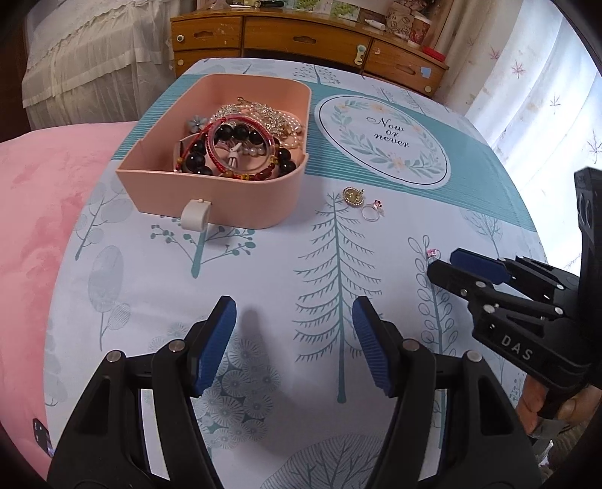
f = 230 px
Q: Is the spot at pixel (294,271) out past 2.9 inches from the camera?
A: yes
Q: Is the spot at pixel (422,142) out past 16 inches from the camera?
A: no
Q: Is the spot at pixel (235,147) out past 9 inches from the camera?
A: no
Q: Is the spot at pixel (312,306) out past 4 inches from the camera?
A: yes
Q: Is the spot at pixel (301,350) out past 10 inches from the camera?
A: no
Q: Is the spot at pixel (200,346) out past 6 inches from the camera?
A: no
